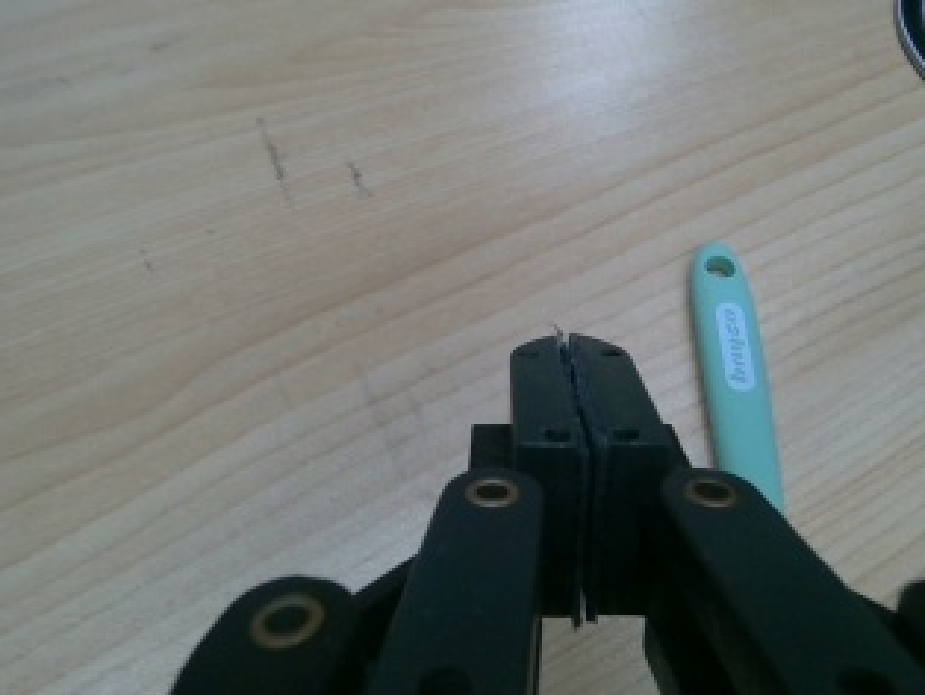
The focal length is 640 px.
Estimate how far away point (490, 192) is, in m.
0.187
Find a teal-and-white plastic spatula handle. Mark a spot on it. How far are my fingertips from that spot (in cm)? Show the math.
Where the fingertips would meet: at (555, 390), depth ≈ 11.2 cm
Teal-and-white plastic spatula handle: at (729, 357), depth ≈ 15.2 cm
Forward = object depth − fingertip depth = 15.2 − 11.2 = 4.0 cm
Right of the fingertips ≈ 4.5 cm
Down from the fingertips ≈ -0.5 cm
Total distance = √(forward² + right² + down²) = √(4.0² + 4.5² + (-0.5)²) = 6.0 cm
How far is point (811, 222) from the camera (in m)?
0.180
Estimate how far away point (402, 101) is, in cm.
20.8
